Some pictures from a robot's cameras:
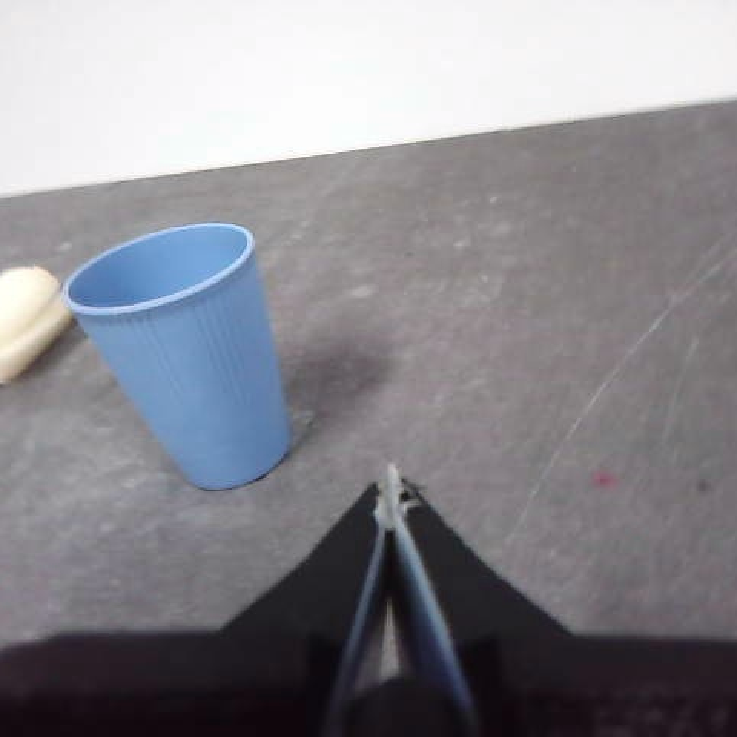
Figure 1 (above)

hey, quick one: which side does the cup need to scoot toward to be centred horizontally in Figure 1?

right

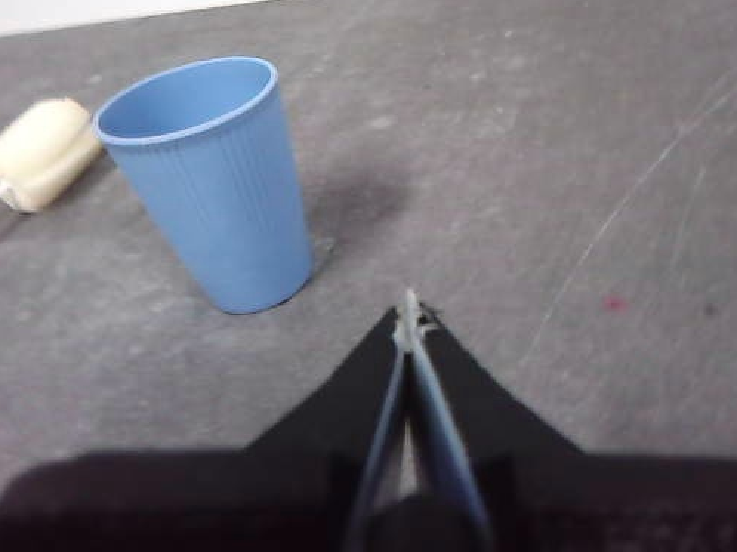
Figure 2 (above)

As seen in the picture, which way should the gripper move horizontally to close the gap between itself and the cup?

left

